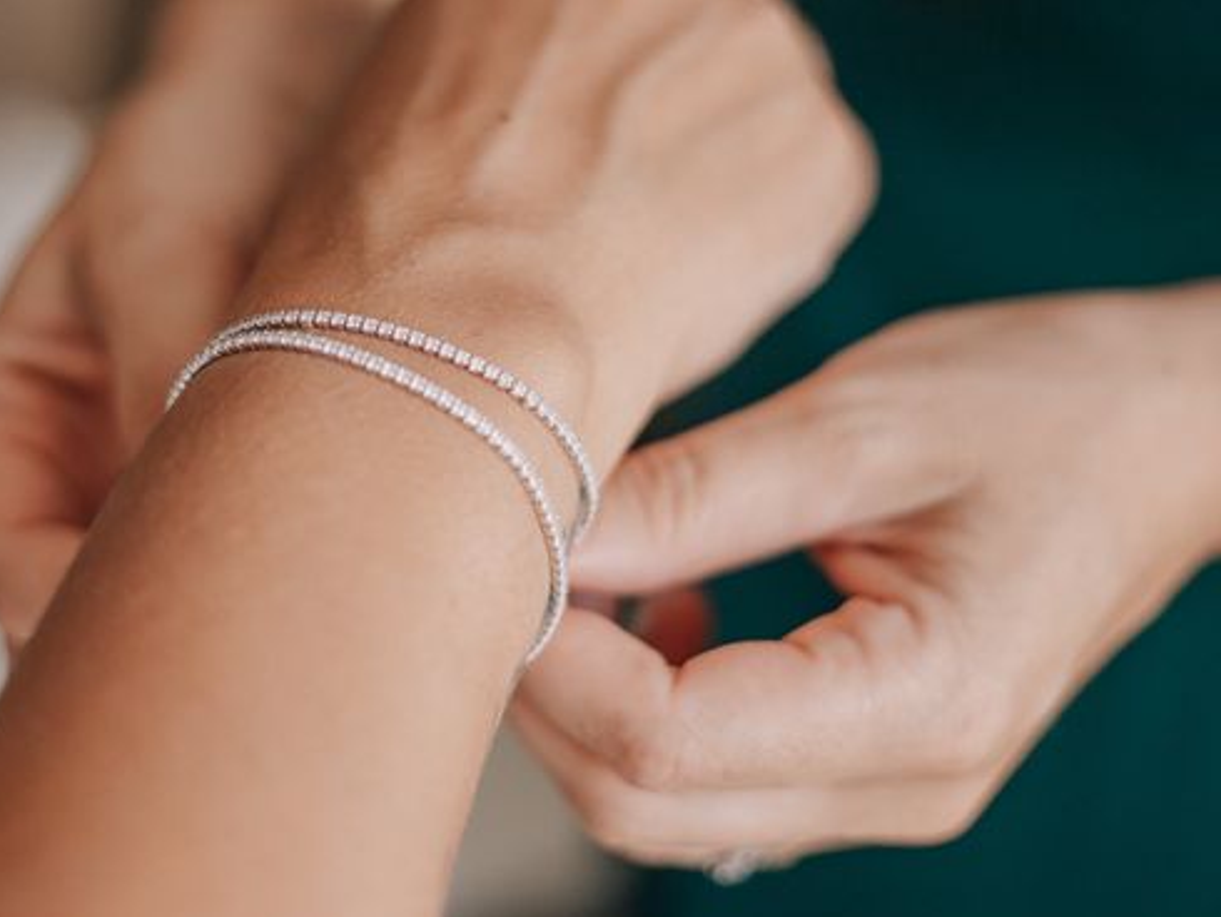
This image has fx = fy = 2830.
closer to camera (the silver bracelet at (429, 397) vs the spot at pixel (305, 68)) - The silver bracelet at (429, 397)
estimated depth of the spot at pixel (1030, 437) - 16.8 in
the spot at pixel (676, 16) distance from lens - 18.1 in
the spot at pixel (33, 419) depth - 17.3 in
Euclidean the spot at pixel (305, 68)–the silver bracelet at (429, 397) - 5.3 in
